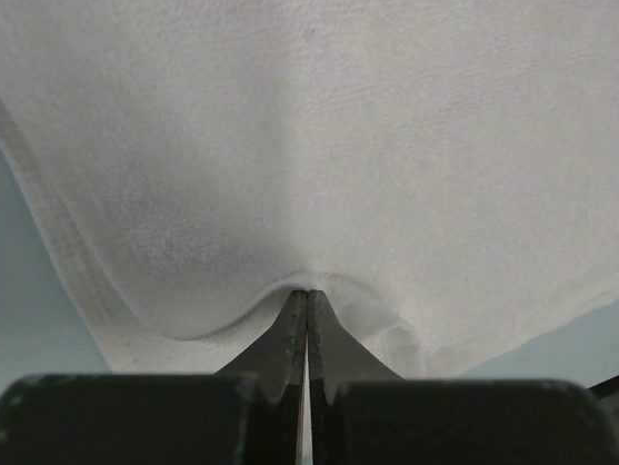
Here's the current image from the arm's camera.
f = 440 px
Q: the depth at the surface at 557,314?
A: About 9.4in.
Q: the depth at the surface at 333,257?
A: About 6.2in.
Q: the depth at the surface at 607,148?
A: About 7.3in.
